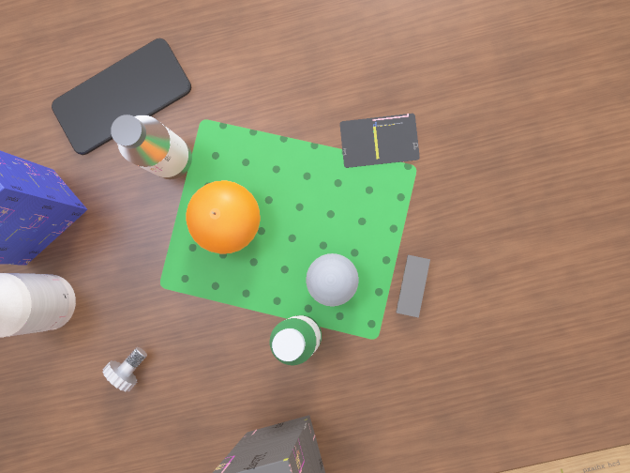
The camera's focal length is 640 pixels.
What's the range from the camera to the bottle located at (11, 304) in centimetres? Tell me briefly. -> Looks like 62.1 centimeters.
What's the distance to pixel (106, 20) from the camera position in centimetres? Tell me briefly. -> Looks like 76.3 centimeters.
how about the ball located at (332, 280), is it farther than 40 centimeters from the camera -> yes
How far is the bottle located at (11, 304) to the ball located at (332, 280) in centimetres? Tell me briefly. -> Estimated: 31.4 centimeters.
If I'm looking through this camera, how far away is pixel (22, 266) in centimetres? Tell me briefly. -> Pixel (22, 266) sits about 75.0 centimeters away.
